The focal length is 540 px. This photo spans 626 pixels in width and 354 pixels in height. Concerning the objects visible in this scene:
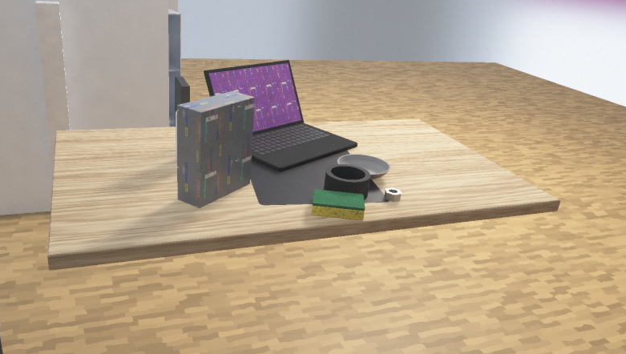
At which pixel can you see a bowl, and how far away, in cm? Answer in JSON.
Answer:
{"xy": [366, 163], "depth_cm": 134.4}

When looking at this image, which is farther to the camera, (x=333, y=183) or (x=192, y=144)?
(x=333, y=183)

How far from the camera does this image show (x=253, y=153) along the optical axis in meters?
1.33

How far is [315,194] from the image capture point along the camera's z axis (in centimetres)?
111.2

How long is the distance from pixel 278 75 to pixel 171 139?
359mm

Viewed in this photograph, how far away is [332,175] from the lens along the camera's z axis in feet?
3.80

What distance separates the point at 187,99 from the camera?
252.8 cm

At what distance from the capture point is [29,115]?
2.22 metres

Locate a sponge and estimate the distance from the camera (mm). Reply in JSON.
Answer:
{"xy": [337, 204], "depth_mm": 1078}

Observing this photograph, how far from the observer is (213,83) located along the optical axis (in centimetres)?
137.5

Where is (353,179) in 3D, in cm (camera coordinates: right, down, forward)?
(9.2, 0.4, 122.5)

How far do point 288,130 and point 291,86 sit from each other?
0.14 meters

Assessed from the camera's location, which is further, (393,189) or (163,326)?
(163,326)

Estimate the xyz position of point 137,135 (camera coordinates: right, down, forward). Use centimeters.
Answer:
(-45.5, -10.7, 140.3)

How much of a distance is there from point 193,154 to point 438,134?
0.88 meters

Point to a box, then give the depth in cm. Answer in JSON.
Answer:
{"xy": [214, 146], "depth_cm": 105.0}

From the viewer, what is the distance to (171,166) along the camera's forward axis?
1.24 meters

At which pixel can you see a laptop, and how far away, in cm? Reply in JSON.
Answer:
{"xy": [276, 115], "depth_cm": 152.2}

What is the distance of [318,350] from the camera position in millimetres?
1759

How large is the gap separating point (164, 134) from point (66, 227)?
20.39 inches

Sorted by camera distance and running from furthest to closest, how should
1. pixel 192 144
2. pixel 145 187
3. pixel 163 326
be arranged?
pixel 163 326 > pixel 145 187 > pixel 192 144
